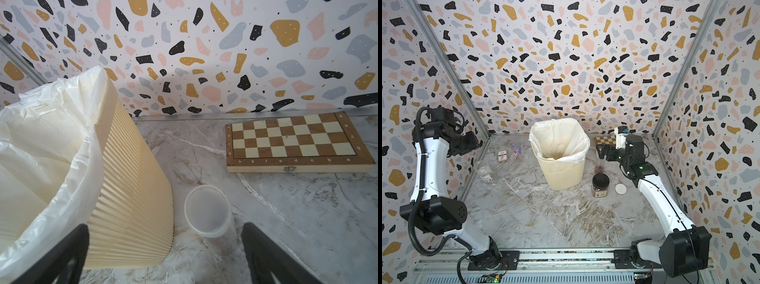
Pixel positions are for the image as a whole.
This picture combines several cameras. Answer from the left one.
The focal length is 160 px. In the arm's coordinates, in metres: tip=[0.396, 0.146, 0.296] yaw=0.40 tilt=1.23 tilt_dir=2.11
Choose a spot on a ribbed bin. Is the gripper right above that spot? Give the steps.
Ribbed bin: pixel (133, 196)
Where the gripper would land: (223, 275)
Gap right in the image ≈ -0.077 m
Gap up in the image ≈ 0.064 m
Image right, in the arm's axes = (cos(yaw), sin(yaw)) = (cos(0.40), sin(0.40)) = (0.921, 0.389)
Image up, in the arm's axes = (-sin(yaw), cos(yaw)) = (-0.389, 0.921)
Move = gap right × image right + gap up × image up = -0.077 × (0.921, 0.389) + 0.064 × (-0.389, 0.921) = (-0.096, 0.029) m
Target = tip + move = (0.396, 0.146) + (-0.096, 0.029) = (0.300, 0.175) m
Distance to move = √((-0.096)² + 0.029²) = 0.100 m
Lined up (within 0.02 m)? 0.100 ≥ 0.02, so no
